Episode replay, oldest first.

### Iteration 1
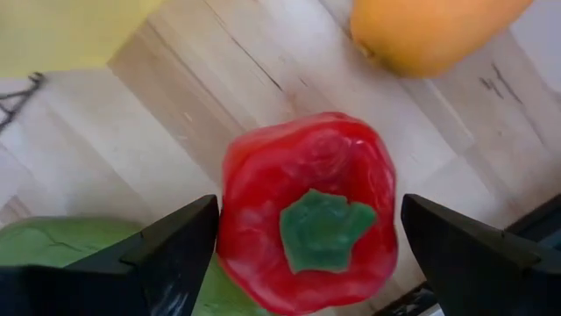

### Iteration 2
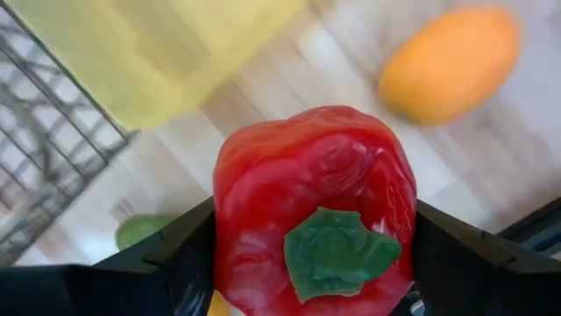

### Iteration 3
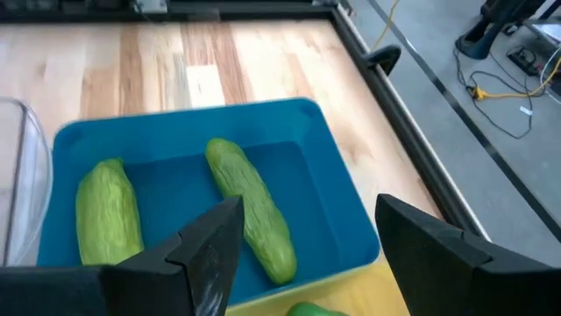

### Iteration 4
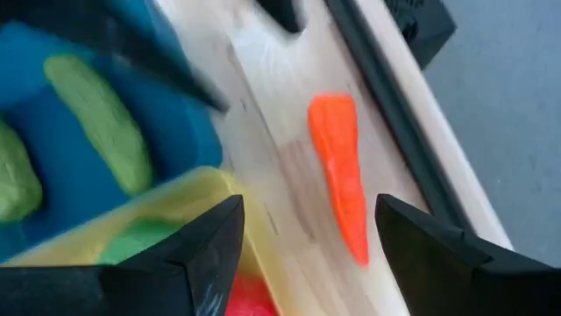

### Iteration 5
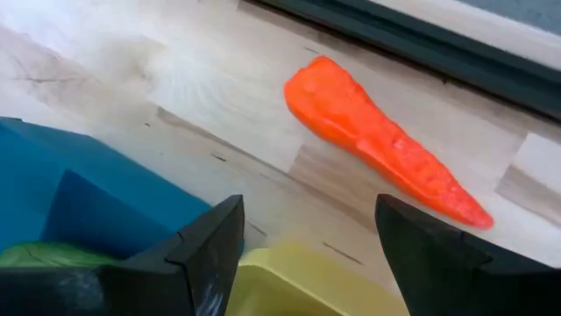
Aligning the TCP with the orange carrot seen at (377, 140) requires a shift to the right.
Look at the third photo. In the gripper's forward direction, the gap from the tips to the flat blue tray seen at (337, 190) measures 17.0 centimetres.
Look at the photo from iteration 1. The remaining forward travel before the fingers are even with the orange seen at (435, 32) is 2.0 centimetres.
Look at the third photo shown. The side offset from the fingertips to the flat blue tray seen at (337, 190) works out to 4.7 centimetres to the right.
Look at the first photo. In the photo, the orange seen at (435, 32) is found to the right of the gripper.
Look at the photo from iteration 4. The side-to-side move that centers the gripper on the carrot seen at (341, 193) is 3.7 centimetres to the right.
